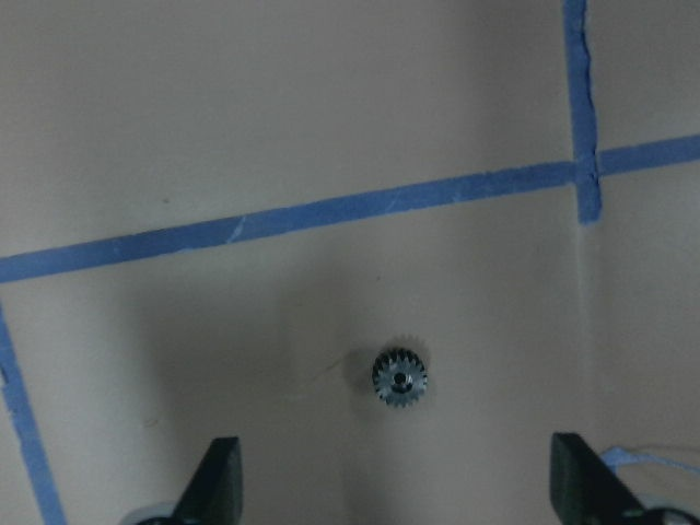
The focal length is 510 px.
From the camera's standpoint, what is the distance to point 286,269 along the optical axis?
0.202 m

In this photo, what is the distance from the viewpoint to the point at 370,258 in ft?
0.665

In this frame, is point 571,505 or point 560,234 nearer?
point 571,505

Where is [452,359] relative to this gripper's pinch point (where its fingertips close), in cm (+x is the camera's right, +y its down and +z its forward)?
(2.9, -1.8, 5.2)

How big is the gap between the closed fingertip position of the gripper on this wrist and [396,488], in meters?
0.075

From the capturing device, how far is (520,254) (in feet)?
0.671

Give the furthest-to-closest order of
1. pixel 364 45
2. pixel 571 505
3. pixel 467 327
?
pixel 467 327, pixel 364 45, pixel 571 505

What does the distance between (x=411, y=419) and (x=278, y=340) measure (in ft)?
0.218

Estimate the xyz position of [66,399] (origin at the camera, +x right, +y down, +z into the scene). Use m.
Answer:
(-0.118, 0.056, 0.209)

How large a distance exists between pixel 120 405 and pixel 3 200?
9.2 centimetres

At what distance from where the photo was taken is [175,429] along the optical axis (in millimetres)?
213

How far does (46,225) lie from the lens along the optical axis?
0.196 m

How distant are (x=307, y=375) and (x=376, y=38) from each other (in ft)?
0.442

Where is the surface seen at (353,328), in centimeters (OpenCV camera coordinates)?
(0.0, 2.6, 20.8)

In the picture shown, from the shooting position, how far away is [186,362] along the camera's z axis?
20.8 centimetres

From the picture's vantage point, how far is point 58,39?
18.4 cm

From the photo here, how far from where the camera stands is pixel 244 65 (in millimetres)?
187

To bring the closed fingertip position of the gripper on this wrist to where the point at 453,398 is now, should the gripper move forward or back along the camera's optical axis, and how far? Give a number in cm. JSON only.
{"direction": "forward", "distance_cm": 5.5}

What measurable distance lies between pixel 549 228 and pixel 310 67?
112 mm

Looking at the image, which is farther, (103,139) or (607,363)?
(607,363)

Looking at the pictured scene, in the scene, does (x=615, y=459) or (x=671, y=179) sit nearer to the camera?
(x=671, y=179)

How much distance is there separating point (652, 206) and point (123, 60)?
0.693 feet

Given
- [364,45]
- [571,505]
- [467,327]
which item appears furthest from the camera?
[467,327]

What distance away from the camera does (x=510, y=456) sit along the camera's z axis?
222 mm

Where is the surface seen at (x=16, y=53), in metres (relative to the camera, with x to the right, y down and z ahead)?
(-0.123, -0.077, 0.184)

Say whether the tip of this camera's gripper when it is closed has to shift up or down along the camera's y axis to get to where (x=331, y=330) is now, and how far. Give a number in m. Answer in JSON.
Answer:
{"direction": "up", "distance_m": 0.030}

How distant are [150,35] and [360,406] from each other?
0.543 feet
